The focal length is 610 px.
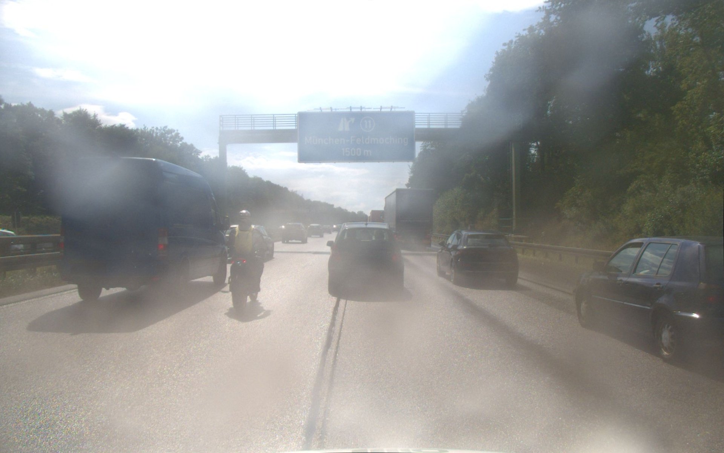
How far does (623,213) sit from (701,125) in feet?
22.3

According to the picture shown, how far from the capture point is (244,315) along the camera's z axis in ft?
33.8

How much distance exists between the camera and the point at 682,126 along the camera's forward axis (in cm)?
3198

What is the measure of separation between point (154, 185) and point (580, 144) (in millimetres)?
44239

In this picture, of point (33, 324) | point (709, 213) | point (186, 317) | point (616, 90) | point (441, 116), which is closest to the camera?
point (33, 324)

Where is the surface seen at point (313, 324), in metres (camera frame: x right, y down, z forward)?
(-0.83, 1.48, 9.29)

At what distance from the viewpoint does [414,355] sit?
7.24m

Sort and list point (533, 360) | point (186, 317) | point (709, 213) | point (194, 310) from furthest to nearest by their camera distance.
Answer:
point (709, 213) → point (194, 310) → point (186, 317) → point (533, 360)

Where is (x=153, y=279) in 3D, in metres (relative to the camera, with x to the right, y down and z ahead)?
(-3.80, 0.95, 10.76)

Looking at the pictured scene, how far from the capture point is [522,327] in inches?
372

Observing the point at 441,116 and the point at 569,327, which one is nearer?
the point at 569,327

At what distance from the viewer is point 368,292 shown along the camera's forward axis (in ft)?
46.1

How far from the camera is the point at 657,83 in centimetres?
4471

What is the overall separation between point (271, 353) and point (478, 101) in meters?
45.9

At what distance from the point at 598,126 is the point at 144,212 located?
145 feet

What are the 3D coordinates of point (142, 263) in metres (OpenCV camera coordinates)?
(-3.98, 0.69, 10.75)

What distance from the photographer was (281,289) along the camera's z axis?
14.6 m

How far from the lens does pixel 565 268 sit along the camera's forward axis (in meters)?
23.7

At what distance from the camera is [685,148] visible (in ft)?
95.5

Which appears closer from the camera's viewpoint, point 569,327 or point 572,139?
point 569,327

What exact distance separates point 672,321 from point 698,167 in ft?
66.9

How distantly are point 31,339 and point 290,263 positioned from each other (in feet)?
52.8

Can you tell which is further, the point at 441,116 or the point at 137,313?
the point at 441,116
